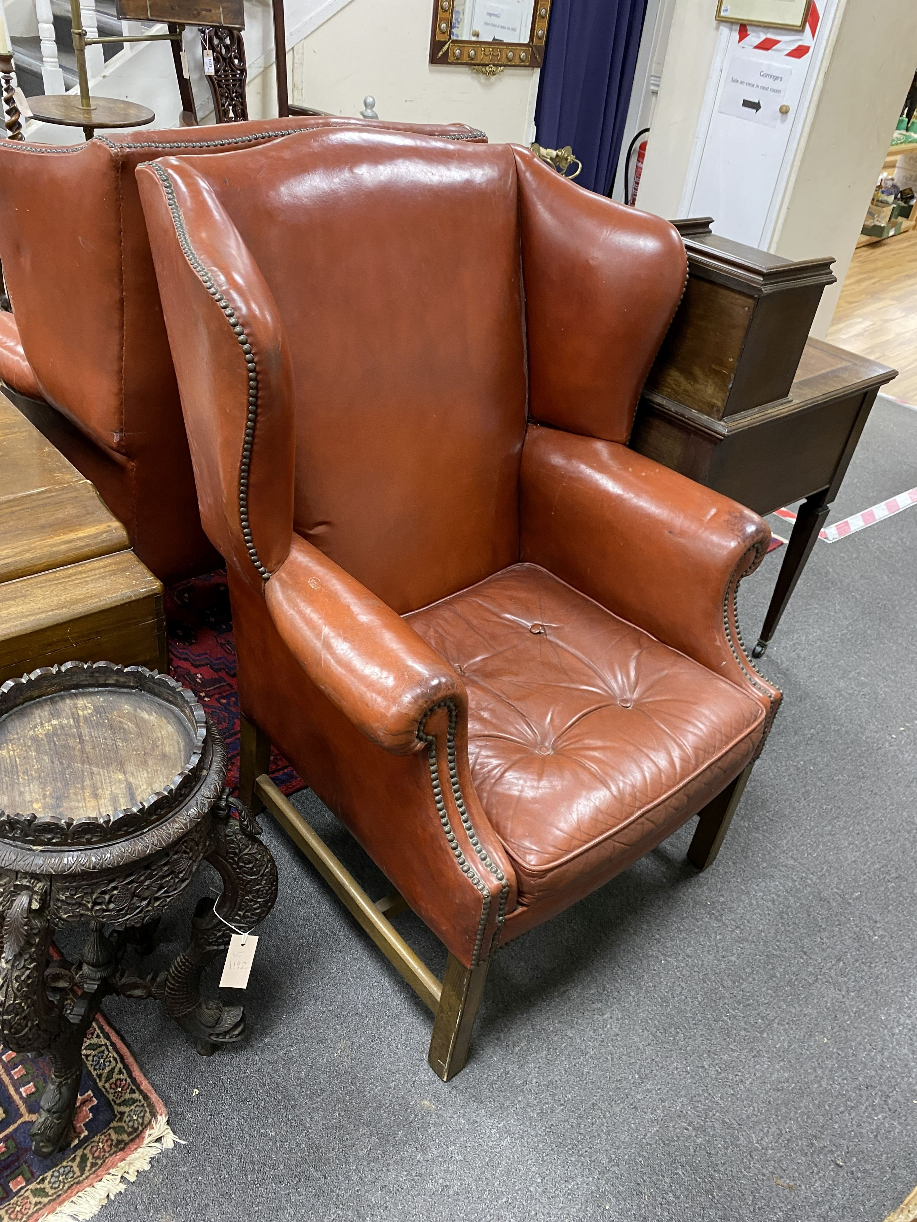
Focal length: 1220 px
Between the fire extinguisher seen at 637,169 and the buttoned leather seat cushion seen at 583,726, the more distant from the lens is the fire extinguisher.
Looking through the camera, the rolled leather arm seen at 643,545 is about 165.5 cm away.
